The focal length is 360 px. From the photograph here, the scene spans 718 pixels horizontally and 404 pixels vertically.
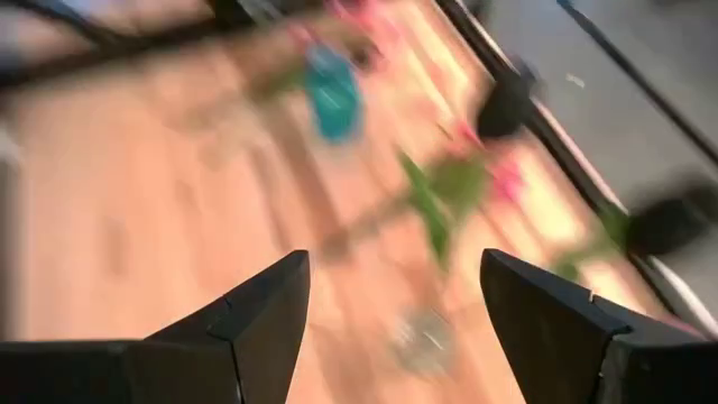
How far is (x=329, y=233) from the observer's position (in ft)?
1.580

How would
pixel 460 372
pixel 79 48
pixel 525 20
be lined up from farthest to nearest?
1. pixel 525 20
2. pixel 79 48
3. pixel 460 372

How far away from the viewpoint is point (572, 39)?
6.107ft

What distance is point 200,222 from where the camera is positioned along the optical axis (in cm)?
48.6

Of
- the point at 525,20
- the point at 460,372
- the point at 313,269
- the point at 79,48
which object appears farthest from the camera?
the point at 525,20

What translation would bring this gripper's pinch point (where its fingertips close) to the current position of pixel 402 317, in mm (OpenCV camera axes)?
(32, 118, 330)

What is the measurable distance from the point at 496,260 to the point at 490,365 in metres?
0.381

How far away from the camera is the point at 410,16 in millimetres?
660

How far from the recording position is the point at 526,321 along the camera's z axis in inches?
3.24

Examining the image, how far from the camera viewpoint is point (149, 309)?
438mm

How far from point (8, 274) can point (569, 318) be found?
626 mm

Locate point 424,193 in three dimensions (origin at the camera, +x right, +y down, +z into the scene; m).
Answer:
(0.080, -0.013, 0.507)

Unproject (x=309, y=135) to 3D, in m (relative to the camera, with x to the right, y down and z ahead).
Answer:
(-0.086, -0.102, 0.548)

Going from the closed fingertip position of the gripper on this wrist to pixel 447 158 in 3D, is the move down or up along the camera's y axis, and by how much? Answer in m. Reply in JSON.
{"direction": "up", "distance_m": 0.083}

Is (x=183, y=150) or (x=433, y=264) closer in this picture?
(x=433, y=264)

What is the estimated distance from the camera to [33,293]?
0.445m

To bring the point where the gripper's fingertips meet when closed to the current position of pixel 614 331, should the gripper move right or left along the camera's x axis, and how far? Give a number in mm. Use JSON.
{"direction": "right", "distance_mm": 31}

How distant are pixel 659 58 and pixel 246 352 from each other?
2.360m

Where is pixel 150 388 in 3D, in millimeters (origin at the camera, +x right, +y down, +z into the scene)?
(-24, 20, 40)

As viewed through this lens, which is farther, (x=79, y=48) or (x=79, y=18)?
(x=79, y=48)

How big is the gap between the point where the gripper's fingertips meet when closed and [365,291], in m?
0.354

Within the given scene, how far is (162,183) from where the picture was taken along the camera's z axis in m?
0.512

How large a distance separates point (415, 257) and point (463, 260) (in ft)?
0.203

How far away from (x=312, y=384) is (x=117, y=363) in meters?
0.418

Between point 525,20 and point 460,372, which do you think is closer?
point 460,372

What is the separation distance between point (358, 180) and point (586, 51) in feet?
6.152

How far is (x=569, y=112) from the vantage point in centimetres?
167.4
